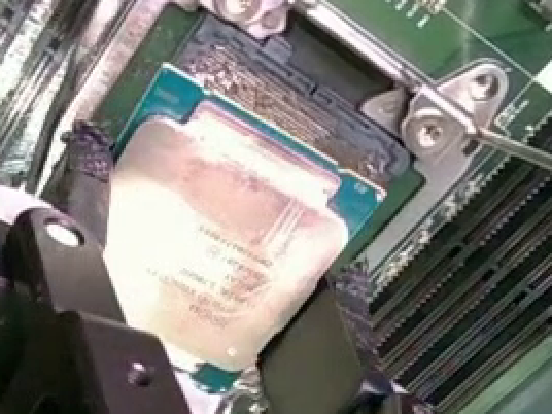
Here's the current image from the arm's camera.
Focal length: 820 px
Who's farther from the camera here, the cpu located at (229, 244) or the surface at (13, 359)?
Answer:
cpu located at (229, 244)
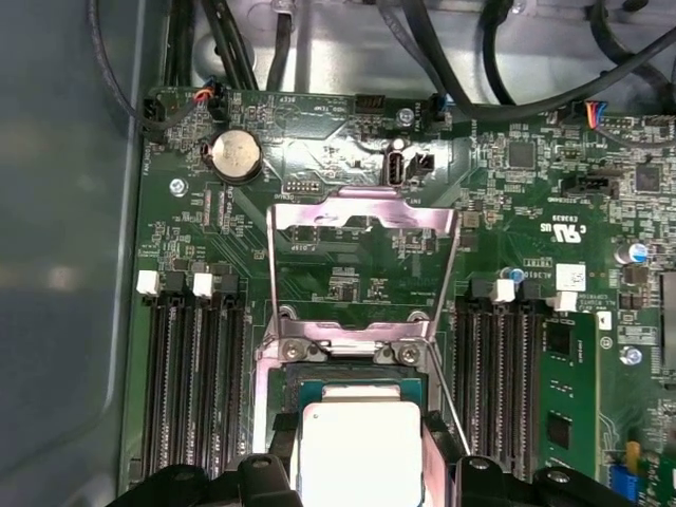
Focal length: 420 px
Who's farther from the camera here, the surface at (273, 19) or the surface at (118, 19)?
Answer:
surface at (273, 19)
